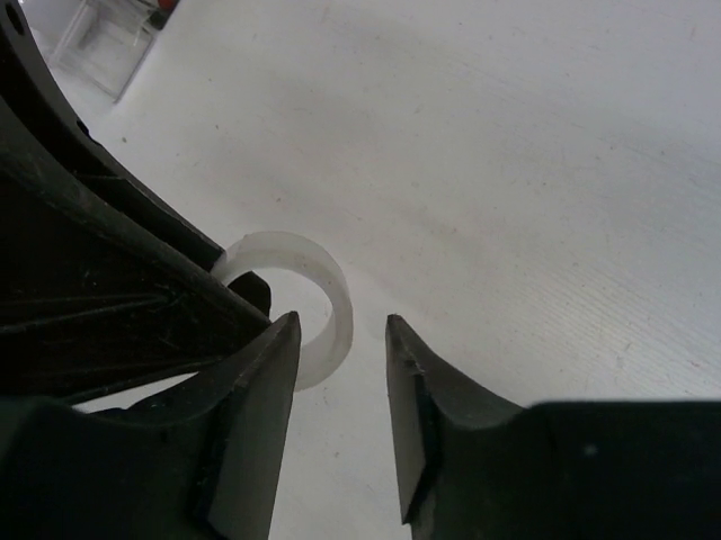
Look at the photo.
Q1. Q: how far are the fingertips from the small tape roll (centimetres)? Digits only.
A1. 3.0

